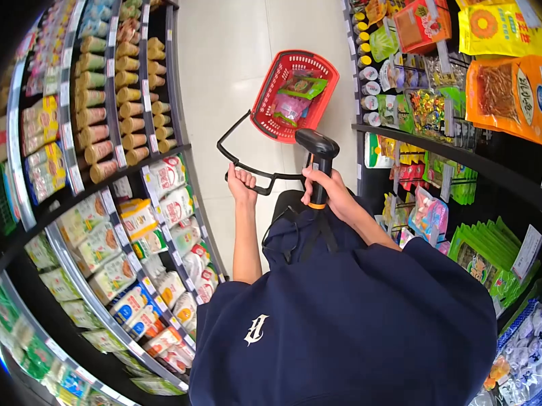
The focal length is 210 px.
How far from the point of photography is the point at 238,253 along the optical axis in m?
0.510

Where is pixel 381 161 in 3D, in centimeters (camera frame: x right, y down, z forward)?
(65.0, -25.9, 110.0)

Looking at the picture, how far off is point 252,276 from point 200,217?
112.6 cm

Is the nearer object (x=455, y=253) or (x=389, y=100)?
(x=455, y=253)

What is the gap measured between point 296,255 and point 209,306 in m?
0.231

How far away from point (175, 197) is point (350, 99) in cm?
126.4

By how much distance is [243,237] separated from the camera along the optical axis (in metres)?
0.527

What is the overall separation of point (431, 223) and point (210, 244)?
4.838ft

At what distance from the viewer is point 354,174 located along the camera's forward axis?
125.3 centimetres

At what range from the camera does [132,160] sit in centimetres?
87.4

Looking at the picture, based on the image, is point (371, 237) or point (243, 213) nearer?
point (371, 237)

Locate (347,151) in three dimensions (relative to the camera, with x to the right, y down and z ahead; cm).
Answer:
(48.6, -33.7, 125.2)

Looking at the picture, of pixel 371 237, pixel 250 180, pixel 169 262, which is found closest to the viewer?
pixel 371 237

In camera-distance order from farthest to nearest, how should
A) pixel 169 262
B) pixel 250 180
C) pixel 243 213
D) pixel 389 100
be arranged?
pixel 169 262
pixel 389 100
pixel 250 180
pixel 243 213

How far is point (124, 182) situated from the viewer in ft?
2.991

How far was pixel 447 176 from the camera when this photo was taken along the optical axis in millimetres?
400

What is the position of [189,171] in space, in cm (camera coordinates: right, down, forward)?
(-59.8, -23.7, 144.3)

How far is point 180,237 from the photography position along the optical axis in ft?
4.376

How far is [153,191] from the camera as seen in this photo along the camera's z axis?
988 millimetres

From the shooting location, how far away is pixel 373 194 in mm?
1389

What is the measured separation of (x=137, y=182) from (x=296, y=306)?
1020 millimetres

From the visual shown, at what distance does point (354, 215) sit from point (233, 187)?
33.8 centimetres

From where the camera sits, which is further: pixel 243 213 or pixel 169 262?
pixel 169 262
